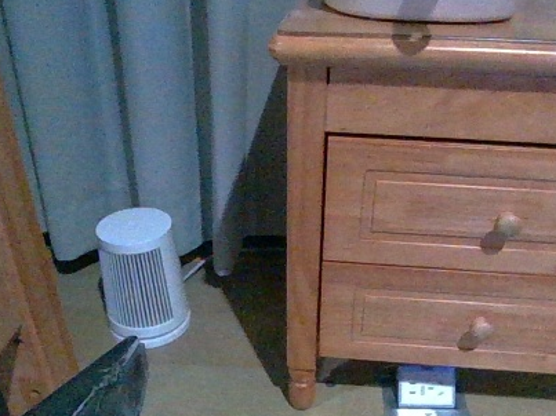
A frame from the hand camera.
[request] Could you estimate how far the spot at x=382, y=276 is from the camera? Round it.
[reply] 0.62 meters
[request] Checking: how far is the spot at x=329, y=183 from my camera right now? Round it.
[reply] 0.57 meters
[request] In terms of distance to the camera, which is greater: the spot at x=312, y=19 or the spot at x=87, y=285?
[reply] the spot at x=87, y=285
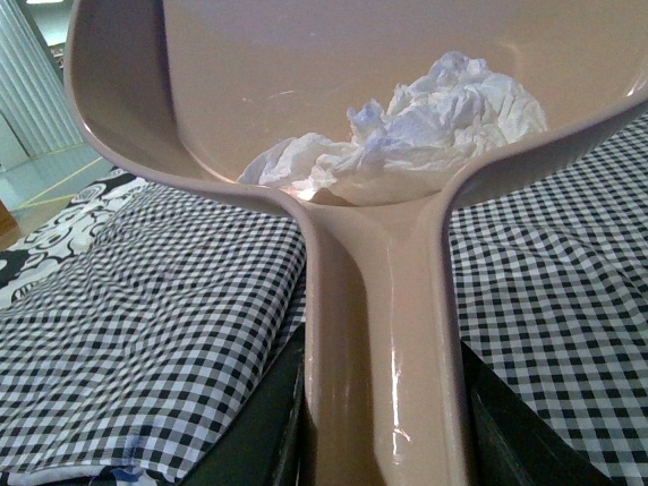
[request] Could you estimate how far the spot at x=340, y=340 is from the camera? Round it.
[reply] 0.09 meters
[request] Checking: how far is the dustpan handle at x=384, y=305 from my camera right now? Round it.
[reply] 0.10 meters
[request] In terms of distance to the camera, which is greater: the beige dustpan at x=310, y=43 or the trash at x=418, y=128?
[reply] the beige dustpan
